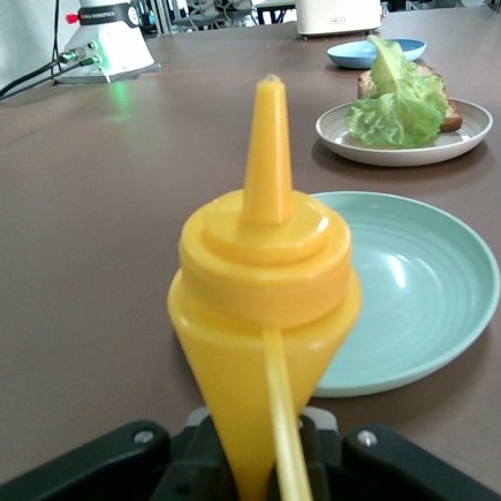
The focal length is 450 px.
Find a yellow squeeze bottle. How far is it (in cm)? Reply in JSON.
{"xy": [264, 296], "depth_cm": 8.3}
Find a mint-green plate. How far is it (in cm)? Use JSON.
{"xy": [427, 270], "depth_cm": 30.3}
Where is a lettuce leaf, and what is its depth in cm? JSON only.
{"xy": [402, 116], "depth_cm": 50.3}
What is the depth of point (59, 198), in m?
0.480
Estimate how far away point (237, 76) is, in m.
0.924
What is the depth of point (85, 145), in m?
0.627
